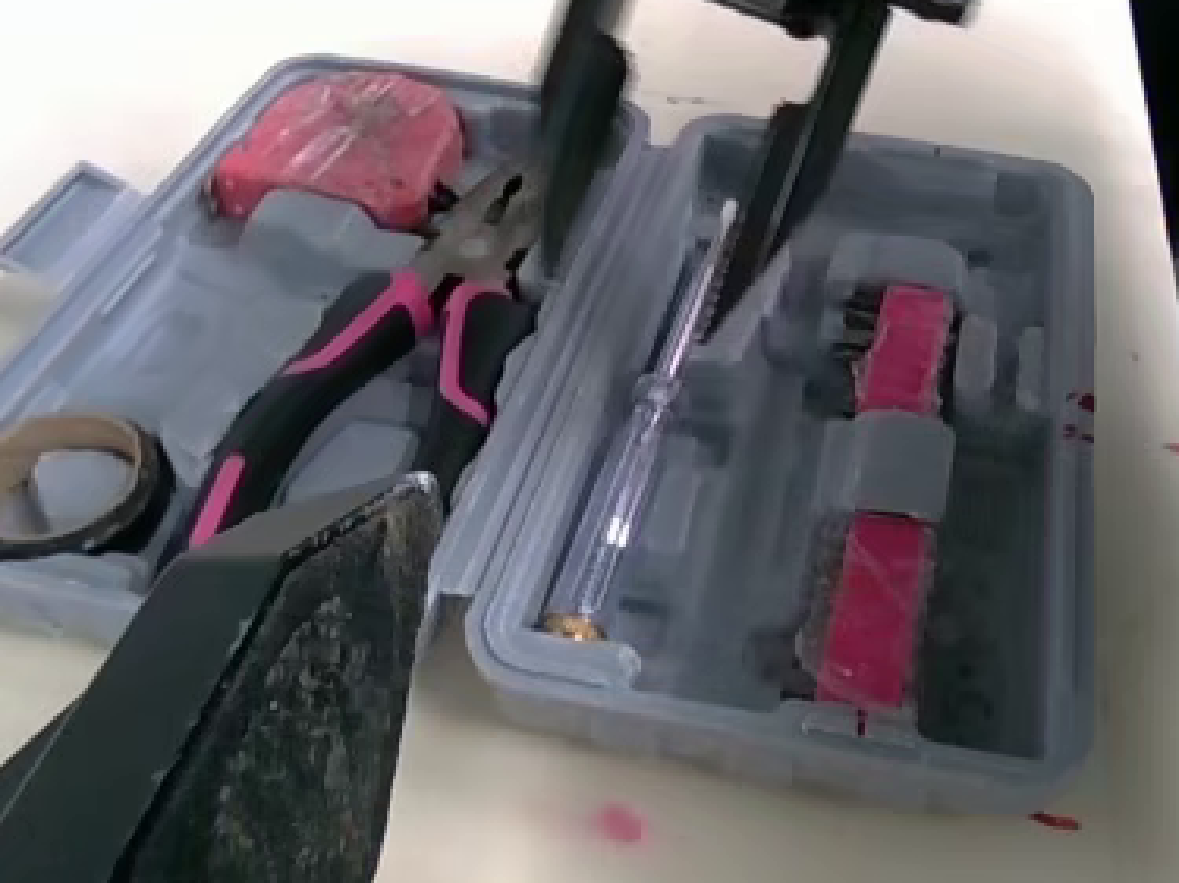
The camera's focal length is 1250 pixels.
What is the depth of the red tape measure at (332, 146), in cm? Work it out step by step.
True span ≈ 6.0 cm
Edges: (241, 139), (463, 158)
Span in the image = √((463 - 241)² + (158 - 139)²) = 223 px
Distance = focal length × true span / span in the image = 1250 × 6.0 / 223 = 33.6 cm
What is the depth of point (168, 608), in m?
0.07
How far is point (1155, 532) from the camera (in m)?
0.28
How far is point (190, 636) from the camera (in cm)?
6.7
